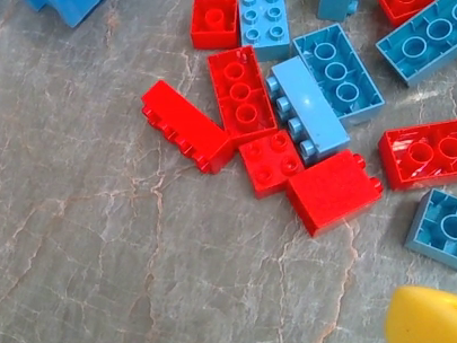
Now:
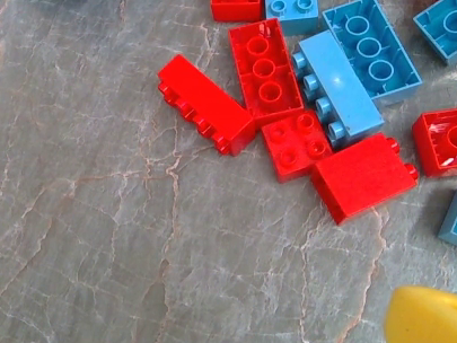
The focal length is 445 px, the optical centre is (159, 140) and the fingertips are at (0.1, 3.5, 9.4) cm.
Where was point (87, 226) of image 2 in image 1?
[76, 243]
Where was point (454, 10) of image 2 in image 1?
[411, 37]
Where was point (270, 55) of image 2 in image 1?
[245, 80]
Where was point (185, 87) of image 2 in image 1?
[167, 110]
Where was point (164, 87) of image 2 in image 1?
[148, 110]
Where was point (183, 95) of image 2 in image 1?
[165, 117]
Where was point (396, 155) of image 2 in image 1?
[362, 169]
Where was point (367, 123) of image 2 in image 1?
[335, 140]
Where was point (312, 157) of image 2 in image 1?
[285, 173]
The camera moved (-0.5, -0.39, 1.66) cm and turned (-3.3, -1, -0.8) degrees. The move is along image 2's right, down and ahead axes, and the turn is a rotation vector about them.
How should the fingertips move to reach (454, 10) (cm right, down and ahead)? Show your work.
Match in image 1: (411, 37)
Lens distortion: small
Without the rotation = (411, 37) rotated by (3.3, 1, 0.8) degrees = (427, 12)
Parallax in x = 427 - 454 = -27 px
Pixels from centre = 427 - 159 = 268 px
Depth = (focal length * move right - pixels from centre * move ahead) / parallax = (445 * (-0.5) - 268 * 1.66) / (-27) = (-222.5 - 444.88) / (-27) = -667.38 / (-27) = 24.7 cm
Right of the camera ≈ 16.6 cm
Down from the camera ≈ -7.3 cm
From the fingertips = (right, down, depth) - fingertips = (16.6, -7.3, 24.7) - (0.1, 3.5, 9.4) = (16.5, -10.8, 15.3) cm
Between the fingers? no
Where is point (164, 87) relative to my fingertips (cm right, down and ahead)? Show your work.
Match in image 1: (148, 110)
Lens distortion: small
Without the rotation = (148, 110) rotated by (3.3, 1, 0.8) degrees = (156, 84)
Parallax in x = 156 - 164 = -8 px, too small to triangulate
Estimated depth ≈ 27.3 cm
Right of the camera = (x - centre x) * depth / focal length = (164 - 159) * 27.3 / 445 = 0.3 cm
Down from the camera = (y - centre y) * depth / focal length = (87 - 140) * 27.3 / 445 = -3.3 cm
From the fingertips = (right, down, depth) - fingertips = (0.3, -3.3, 27.3) - (0.1, 3.5, 9.4) = (0.2, -6.8, 17.9) cm
Between the fingers? no
